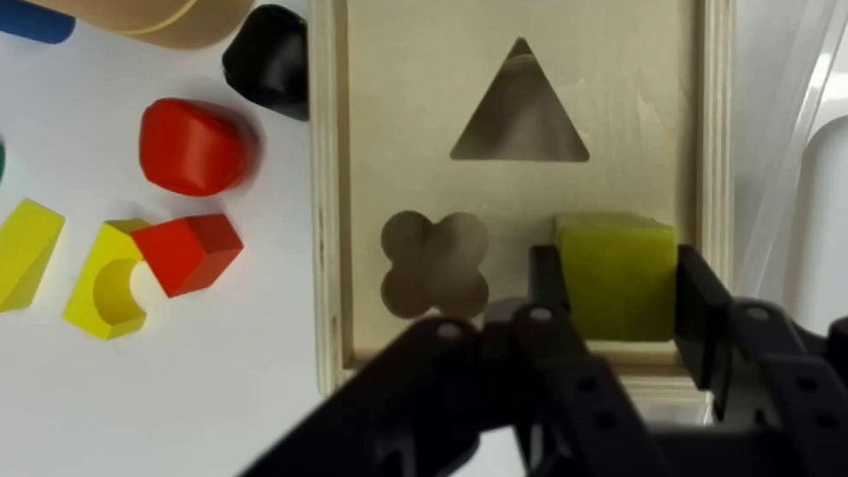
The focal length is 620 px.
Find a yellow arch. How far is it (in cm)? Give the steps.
Position in the image: (95, 275)
Opposite edges: (104, 223), (104, 339)
Span in pixels = 339 - 223 = 116 px
Physical span ≈ 6.5 cm
Depth = focal length × physical span / span in pixels = 620 × 6.5 / 116 = 34.7 cm
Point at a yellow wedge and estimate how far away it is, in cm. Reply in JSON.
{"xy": [8, 258], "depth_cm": 36.7}
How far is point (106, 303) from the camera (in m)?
0.353
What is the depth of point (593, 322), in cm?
16.0
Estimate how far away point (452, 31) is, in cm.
21.7
